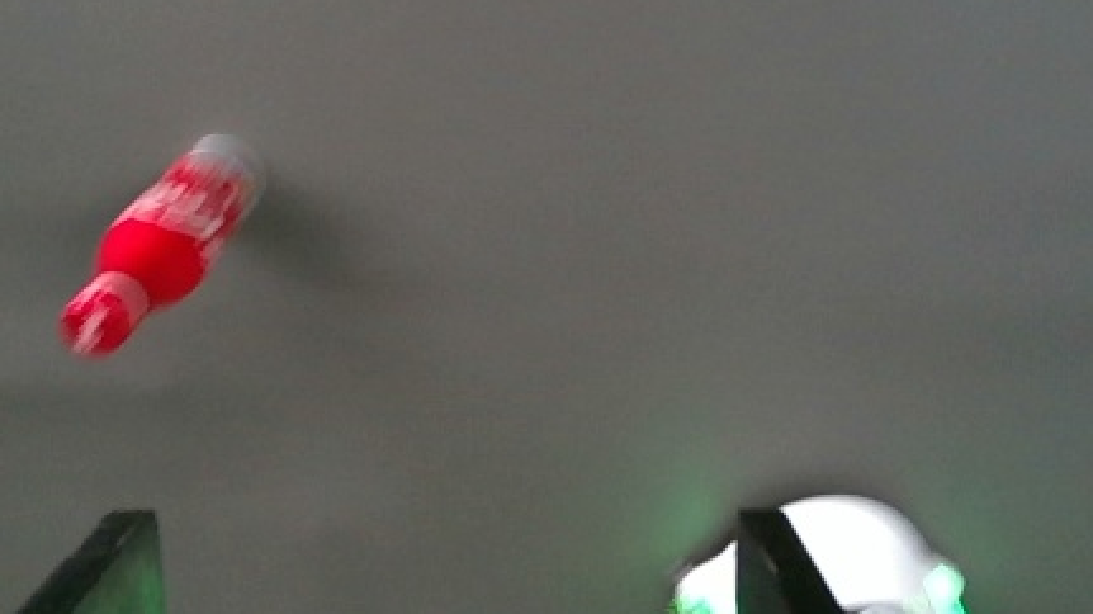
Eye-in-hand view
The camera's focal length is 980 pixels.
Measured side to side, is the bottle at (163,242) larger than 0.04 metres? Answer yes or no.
yes
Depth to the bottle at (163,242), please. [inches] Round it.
approx. 20 inches
